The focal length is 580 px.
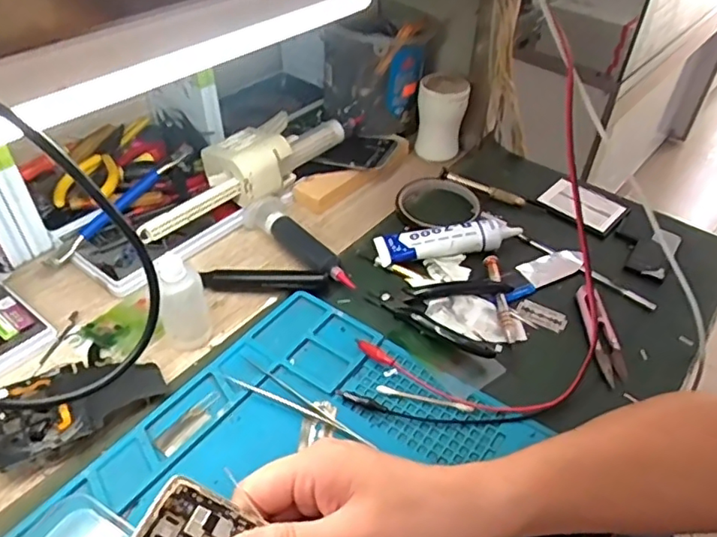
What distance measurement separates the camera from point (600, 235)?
1.846 feet

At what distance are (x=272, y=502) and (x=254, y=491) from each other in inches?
0.41

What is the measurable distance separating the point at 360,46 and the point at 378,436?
39.7cm

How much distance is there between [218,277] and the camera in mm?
502

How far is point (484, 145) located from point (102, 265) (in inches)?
16.78

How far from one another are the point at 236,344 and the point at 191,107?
281mm

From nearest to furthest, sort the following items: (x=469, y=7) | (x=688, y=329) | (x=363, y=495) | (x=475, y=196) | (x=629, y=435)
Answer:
1. (x=363, y=495)
2. (x=629, y=435)
3. (x=688, y=329)
4. (x=475, y=196)
5. (x=469, y=7)

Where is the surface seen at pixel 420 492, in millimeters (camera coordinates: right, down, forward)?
(30, 106, 271)

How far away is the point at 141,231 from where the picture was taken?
0.498m

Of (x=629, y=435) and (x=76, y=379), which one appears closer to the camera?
(x=629, y=435)

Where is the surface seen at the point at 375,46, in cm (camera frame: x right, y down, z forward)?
(1.8, -22.4, 59.5)

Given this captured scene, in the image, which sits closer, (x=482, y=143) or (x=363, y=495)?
(x=363, y=495)

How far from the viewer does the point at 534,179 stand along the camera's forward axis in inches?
24.96

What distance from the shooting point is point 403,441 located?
0.396 m

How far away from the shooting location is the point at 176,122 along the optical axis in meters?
0.626

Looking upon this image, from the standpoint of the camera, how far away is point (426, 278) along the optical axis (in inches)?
20.13

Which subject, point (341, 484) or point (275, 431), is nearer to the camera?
point (341, 484)

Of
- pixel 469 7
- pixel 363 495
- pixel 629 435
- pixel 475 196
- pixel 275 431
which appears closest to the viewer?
pixel 363 495

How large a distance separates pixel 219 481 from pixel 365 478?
5.71 inches

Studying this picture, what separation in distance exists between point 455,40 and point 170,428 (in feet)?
1.921

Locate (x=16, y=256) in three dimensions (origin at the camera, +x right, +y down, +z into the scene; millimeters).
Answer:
(-288, -9, 513)

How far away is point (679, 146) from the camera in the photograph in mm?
2377

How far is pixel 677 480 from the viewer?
0.318m
